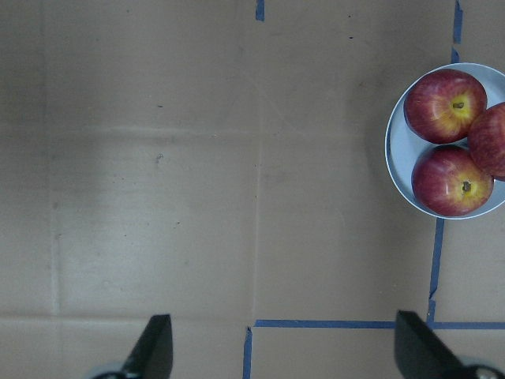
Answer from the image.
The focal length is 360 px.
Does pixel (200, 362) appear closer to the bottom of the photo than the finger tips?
Yes.
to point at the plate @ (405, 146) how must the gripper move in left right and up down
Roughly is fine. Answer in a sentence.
It needs 171 millimetres right and 84 millimetres up.
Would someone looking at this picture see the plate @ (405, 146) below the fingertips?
No.
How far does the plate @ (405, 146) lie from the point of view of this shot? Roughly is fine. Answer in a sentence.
The plate @ (405, 146) sits about 442 millimetres away.
